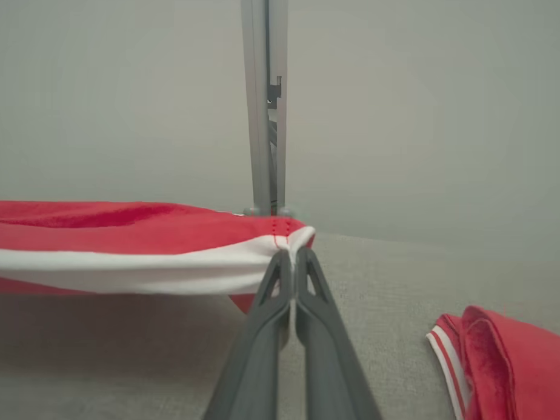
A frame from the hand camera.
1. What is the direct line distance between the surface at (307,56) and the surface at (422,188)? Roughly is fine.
32 cm.
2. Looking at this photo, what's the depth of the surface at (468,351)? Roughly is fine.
18 cm.
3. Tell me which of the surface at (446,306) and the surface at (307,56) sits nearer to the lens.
The surface at (446,306).
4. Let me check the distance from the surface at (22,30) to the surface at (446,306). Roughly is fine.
80 cm.
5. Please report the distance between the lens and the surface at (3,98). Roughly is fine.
62 cm.
